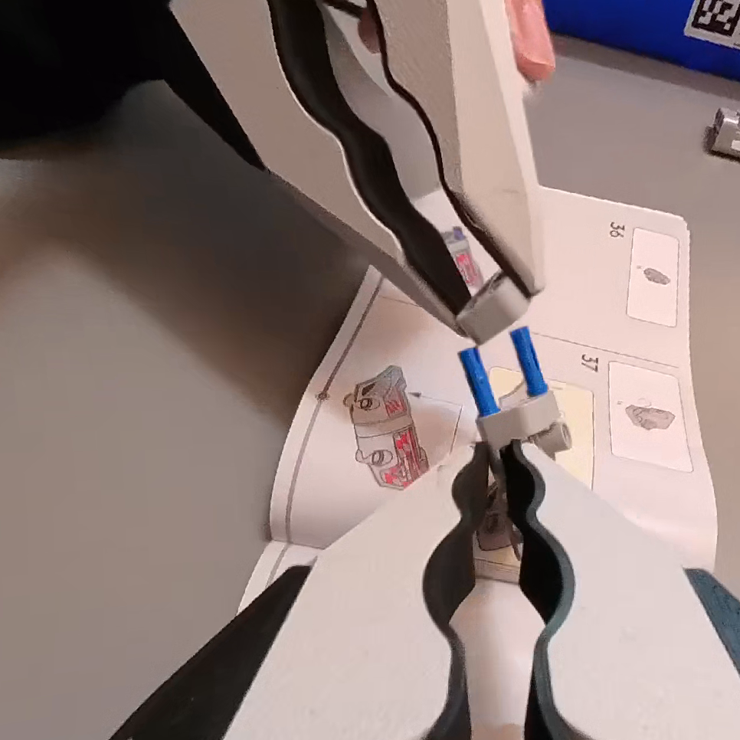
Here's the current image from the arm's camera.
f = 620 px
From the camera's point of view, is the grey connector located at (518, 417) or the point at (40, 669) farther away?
point at (40, 669)
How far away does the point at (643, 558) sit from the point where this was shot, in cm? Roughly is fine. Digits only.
9
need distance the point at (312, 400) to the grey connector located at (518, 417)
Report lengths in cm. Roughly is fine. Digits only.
9
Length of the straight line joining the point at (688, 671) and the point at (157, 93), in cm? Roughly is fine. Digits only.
33
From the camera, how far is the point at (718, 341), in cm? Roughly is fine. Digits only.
23
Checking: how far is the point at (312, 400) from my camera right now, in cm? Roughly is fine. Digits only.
21
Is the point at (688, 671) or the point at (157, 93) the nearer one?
point at (688, 671)
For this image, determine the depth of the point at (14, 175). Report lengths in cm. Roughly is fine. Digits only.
29
